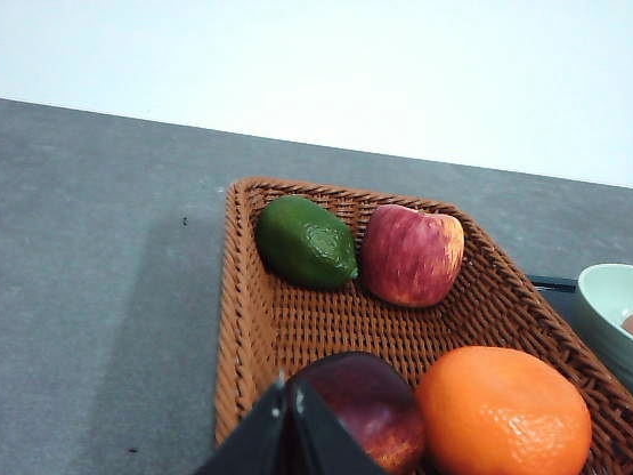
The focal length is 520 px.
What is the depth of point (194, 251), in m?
0.420
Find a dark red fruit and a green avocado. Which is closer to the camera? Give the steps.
Dark red fruit: pixel (372, 409), depth ~ 20.6 cm
Green avocado: pixel (307, 240), depth ~ 35.3 cm
Depths: 20.6 < 35.3
Closer: dark red fruit
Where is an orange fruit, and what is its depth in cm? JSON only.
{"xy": [504, 421], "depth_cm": 21.6}
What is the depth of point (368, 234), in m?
0.365
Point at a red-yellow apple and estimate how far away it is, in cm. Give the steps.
Location: (411, 254)
Edge pixels: (362, 248), (459, 267)
Size in the image = sqrt((459 - 362)**2 + (267 - 248)**2) = 99 px
Real size ~ 6.7 cm
Distance from the camera = focal length * real size / size in the image = 520 * 6.7 / 99 = 35.2 cm
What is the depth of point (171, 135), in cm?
65.9
